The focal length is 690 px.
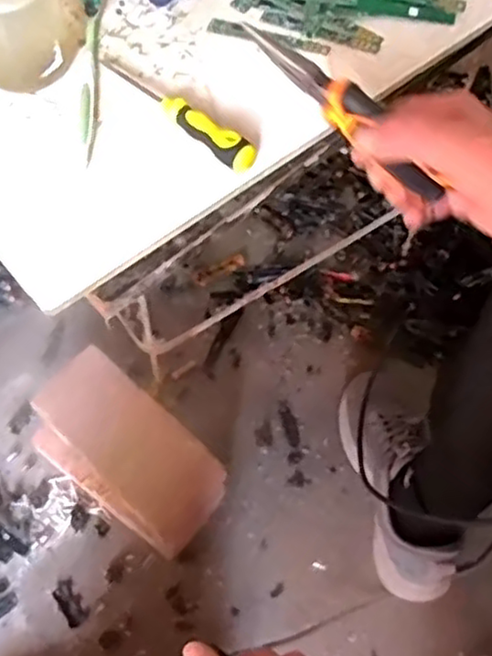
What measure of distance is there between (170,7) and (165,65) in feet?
0.214

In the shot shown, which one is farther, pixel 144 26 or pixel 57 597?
pixel 57 597

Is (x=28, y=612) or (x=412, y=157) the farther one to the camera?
(x=28, y=612)

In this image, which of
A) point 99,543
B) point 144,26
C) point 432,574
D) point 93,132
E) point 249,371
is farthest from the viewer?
point 249,371

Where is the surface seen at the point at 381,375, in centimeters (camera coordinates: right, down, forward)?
(17.1, 6.1, 87.3)

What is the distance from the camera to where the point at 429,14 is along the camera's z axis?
1.823 feet

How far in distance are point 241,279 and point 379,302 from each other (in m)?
0.188

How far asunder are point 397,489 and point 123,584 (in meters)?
0.319

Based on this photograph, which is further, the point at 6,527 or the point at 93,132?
the point at 6,527

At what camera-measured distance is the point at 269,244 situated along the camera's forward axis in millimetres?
983

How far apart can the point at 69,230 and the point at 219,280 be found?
48.9 cm

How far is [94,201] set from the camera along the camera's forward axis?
0.479 meters

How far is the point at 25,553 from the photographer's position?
774 mm

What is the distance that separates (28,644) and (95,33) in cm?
60.6

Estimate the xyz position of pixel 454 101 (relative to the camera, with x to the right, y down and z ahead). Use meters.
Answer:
(0.117, -0.127, 0.392)

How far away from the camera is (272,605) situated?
0.754 m

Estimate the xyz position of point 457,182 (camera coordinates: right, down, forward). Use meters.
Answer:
(0.117, -0.080, 0.383)

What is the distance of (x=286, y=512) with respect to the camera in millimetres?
803

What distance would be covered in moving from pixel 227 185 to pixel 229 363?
449mm

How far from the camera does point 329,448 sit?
0.846 meters

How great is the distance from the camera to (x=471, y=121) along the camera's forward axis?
15.03 inches

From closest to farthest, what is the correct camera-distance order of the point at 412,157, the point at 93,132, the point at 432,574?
the point at 412,157, the point at 93,132, the point at 432,574

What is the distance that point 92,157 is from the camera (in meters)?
0.494
